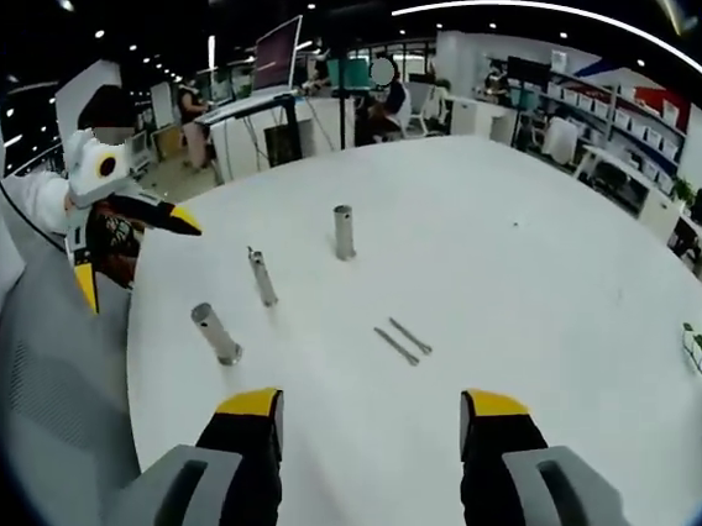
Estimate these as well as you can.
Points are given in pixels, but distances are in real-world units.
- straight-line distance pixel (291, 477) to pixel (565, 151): 433.1 cm.
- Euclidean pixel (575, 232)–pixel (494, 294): 30.5 cm.
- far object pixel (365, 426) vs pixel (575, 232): Pixel (575, 232).
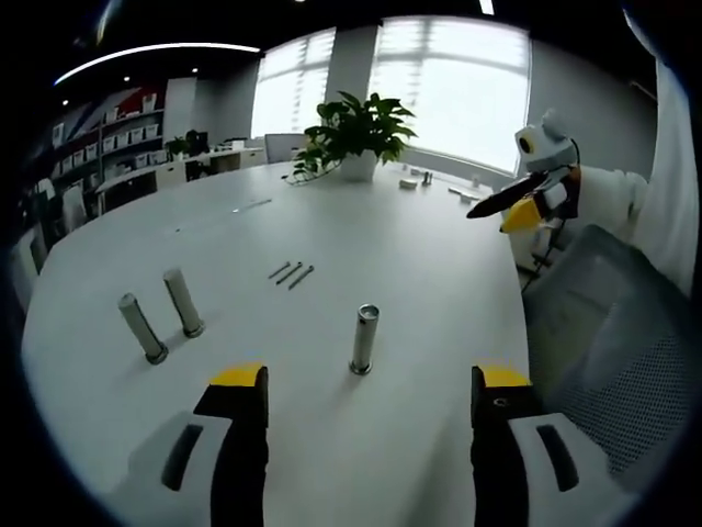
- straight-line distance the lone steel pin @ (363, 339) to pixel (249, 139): 458.2 cm.
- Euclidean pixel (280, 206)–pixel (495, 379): 52.2 cm.
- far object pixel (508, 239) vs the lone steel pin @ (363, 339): Pixel (508, 239).
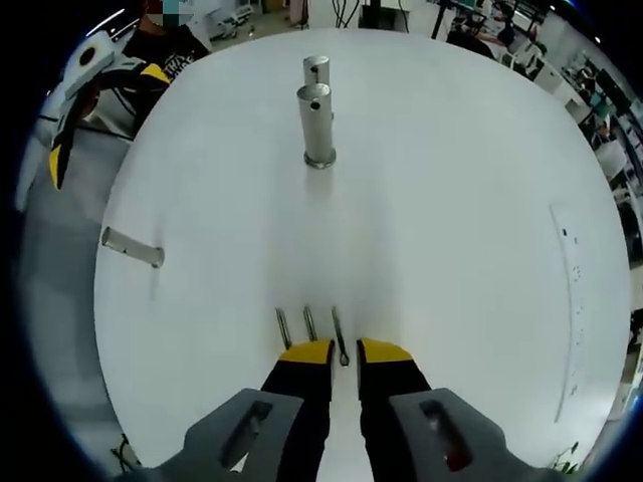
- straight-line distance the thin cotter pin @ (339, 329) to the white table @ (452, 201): 12.6 cm.
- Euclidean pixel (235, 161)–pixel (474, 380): 26.0 cm.
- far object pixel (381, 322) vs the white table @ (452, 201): The white table @ (452, 201).
